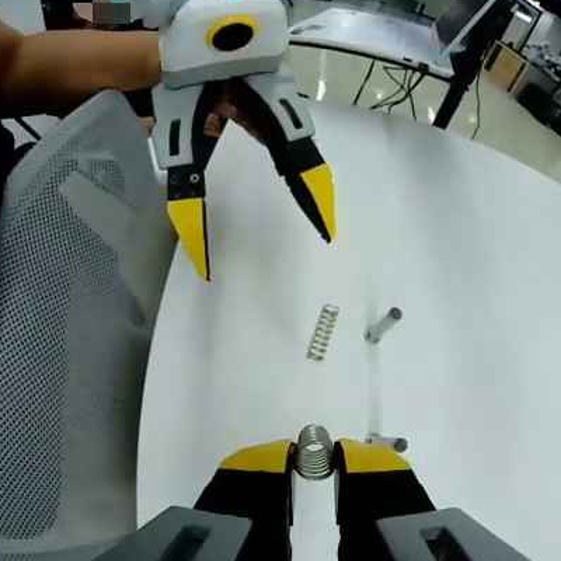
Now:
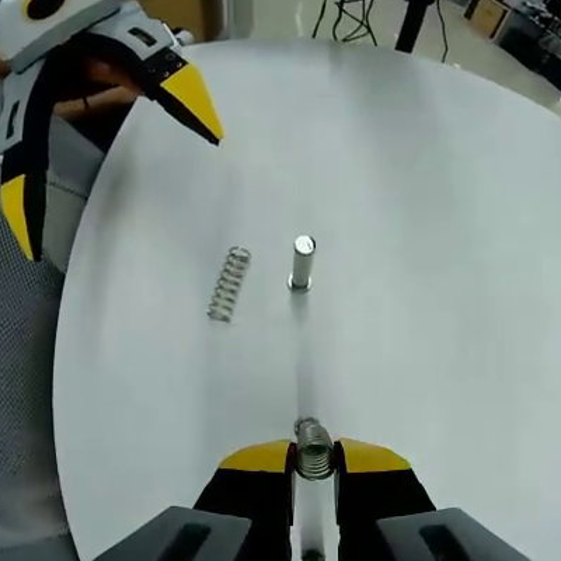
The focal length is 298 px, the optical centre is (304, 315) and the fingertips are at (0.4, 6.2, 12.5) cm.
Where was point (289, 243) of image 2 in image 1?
[366, 304]
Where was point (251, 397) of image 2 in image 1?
[336, 420]
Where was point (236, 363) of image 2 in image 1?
[326, 394]
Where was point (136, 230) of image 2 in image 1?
[237, 274]
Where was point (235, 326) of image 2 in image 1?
[325, 364]
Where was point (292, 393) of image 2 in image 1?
[365, 420]
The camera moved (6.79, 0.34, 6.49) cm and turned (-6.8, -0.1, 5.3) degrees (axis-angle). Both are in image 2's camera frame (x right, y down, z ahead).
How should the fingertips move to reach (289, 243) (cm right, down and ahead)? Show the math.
In image 1: (366, 304)
Lens distortion: small
With the camera's turn undone = (366, 304) rotated by (6.8, 0.1, -5.3) degrees = (364, 262)
Parallax in x = 364 − 289 = 75 px
Pixels from centre = 364 − 304 = 60 px
Depth = (focal length × move right − pixels from centre × move ahead) ÷ parallax = (298 × 6.79 − 60 × 6.49) ÷ 75 = (2023.42 − 389.4) ÷ 75 = 1634.02 ÷ 75 = 21.8 cm
Right of the camera ≈ -1.1 cm
Down from the camera ≈ -5.4 cm
Offset = (right, down, depth) − fingertips = (-1.1, -5.4, 21.8) − (0.4, 6.2, 12.5) = (-1.5, -11.6, 9.3) cm
Between the fingers? no
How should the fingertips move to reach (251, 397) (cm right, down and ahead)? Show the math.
In image 1: (336, 420)
Lens distortion: small
With the camera's turn undone = (336, 420) rotated by (6.8, 0.1, -5.3) degrees = (343, 378)
Parallax in x = 343 − 251 = 92 px
Pixels from centre = 343 − 304 = 39 px
Depth = (focal length × move right − pixels from centre × move ahead) ÷ parallax = (298 × 6.79 − 39 × 6.49) ÷ 92 = (2023.42 − 253.11) ÷ 92 = 1770.31 ÷ 92 = 19.2 cm
Right of the camera ≈ -3.5 cm
Down from the camera ≈ 5.5 cm
Offset = (right, down, depth) − fingertips = (-3.5, 5.5, 19.2) − (0.4, 6.2, 12.5) = (-3.9, -0.7, 6.7) cm
Between the fingers? no
